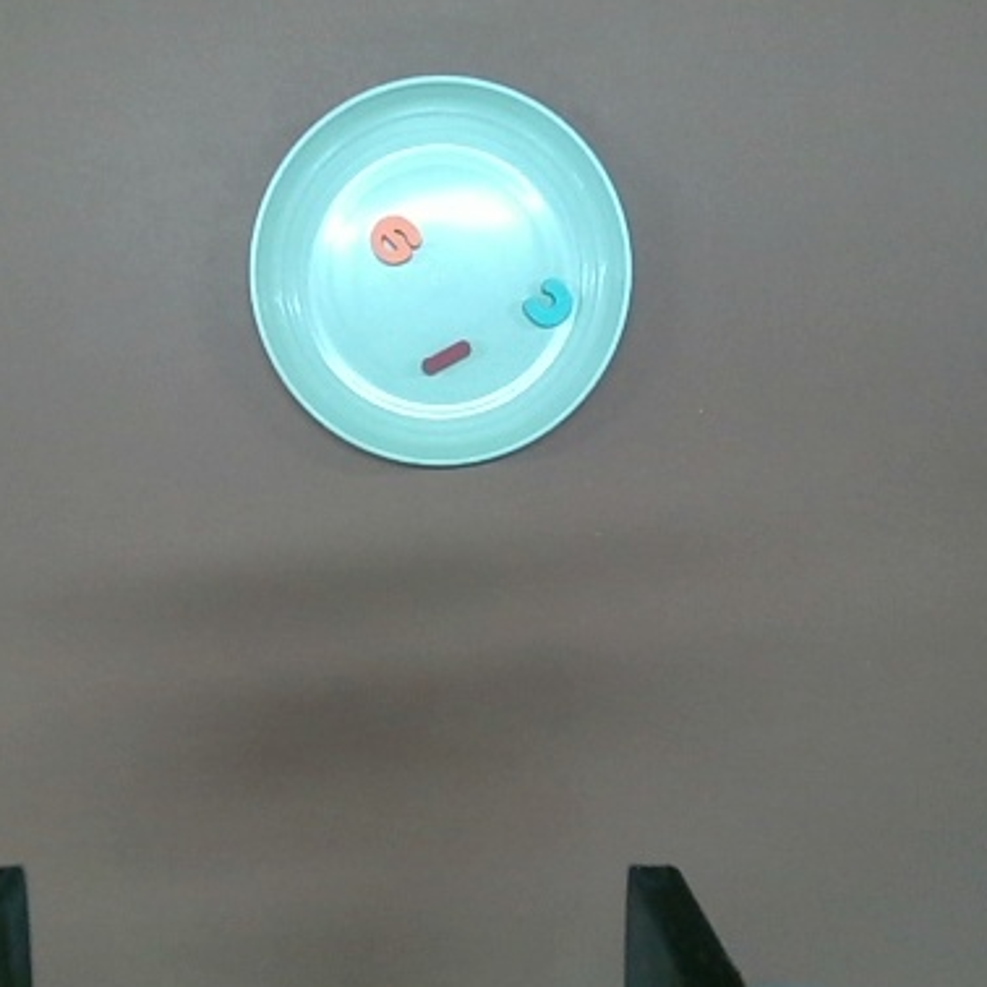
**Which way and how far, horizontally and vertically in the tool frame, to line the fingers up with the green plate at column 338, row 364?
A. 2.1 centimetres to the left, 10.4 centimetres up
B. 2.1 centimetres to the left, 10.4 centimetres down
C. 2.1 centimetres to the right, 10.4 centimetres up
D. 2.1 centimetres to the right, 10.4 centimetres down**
A

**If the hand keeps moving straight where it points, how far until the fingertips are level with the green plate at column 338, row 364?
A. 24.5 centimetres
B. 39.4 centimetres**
B

